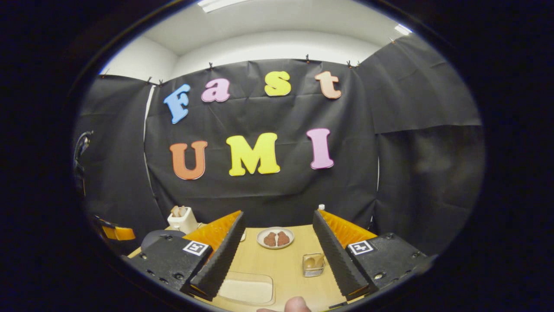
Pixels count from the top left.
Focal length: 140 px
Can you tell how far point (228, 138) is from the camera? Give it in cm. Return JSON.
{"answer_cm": 89.9}
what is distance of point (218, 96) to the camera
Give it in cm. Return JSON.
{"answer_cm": 85.6}
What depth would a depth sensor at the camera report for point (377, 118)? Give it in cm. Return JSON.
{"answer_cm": 81.1}
